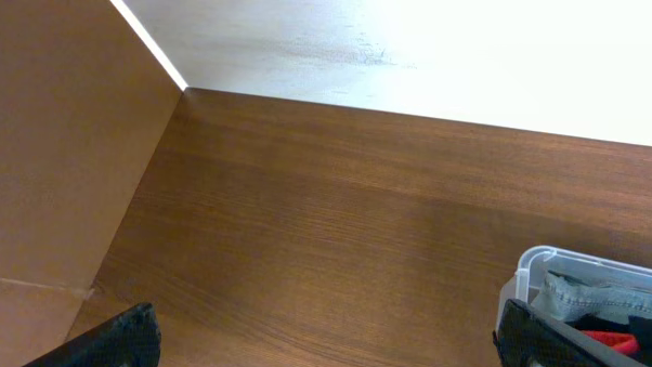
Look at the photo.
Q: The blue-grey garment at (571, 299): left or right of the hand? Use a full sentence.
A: Measured against the claw, the blue-grey garment lies right.
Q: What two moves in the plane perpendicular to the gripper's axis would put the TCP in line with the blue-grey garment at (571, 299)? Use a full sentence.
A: Aligning the claw with the blue-grey garment at (571, 299) in gripper coordinates takes 26.2 centimetres right and 20.0 centimetres down.
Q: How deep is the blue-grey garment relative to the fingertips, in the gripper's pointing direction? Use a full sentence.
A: The approach-axis offset between the TCP and the blue-grey garment is 22.5 centimetres.
